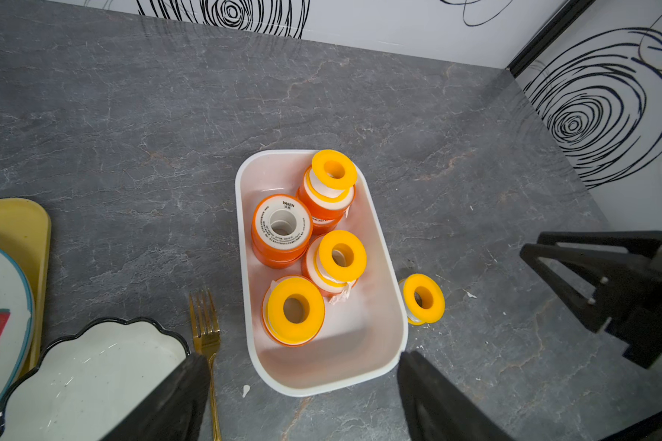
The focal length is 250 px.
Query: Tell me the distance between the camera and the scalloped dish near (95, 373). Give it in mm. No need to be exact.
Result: 228
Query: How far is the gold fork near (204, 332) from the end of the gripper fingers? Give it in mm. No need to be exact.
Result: 210
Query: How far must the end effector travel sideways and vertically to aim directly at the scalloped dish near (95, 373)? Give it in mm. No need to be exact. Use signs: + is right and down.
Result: [-190, 132]
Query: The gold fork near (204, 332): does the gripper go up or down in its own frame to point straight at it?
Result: down
